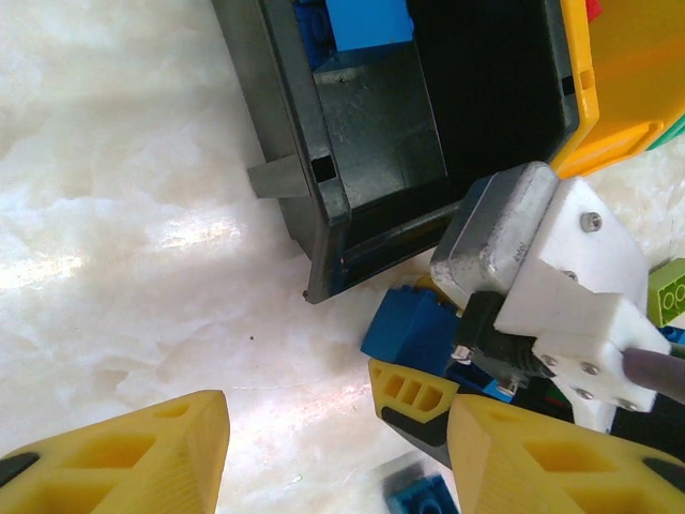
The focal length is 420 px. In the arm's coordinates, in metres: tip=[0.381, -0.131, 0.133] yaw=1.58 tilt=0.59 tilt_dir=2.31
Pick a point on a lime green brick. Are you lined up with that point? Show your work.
Lime green brick: at (667, 281)
Going straight down, the gripper lands at: (226, 315)
Error right in the picture: about 0.326 m
Error up in the picture: about 0.005 m
Picture right, in the arm's axes = (cos(yaw), sin(yaw)) = (cos(1.58), sin(1.58)) = (-0.009, 1.000)
Picture up, in the arm's axes = (-sin(yaw), cos(yaw)) = (-1.000, -0.009)
Move = error right * picture right + error up * picture up = 0.326 * (-0.009, 1.000) + 0.005 * (-1.000, -0.009) = (-0.008, 0.326) m
New position = tip + move = (0.381, -0.131) + (-0.008, 0.326) = (0.373, 0.195) m
Distance to move = sqrt((-0.008)^2 + 0.326^2) = 0.326 m
Lined up (within 0.02 m)? 0.326 >= 0.02, so no
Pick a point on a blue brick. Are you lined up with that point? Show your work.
Blue brick: at (426, 495)
Going straight down, the gripper lands at: (226, 315)
Error right in the picture: about 0.119 m
Error up in the picture: about -0.121 m
Picture right, in the arm's axes = (cos(yaw), sin(yaw)) = (cos(1.58), sin(1.58)) = (-0.009, 1.000)
Picture up, in the arm's axes = (-sin(yaw), cos(yaw)) = (-1.000, -0.009)
Move = error right * picture right + error up * picture up = 0.119 * (-0.009, 1.000) + (-0.121) * (-1.000, -0.009) = (0.120, 0.120) m
New position = tip + move = (0.381, -0.131) + (0.120, 0.120) = (0.501, -0.011) m
Distance to move = sqrt(0.120^2 + 0.120^2) = 0.170 m
Lined up (within 0.02 m)? 0.170 >= 0.02, so no
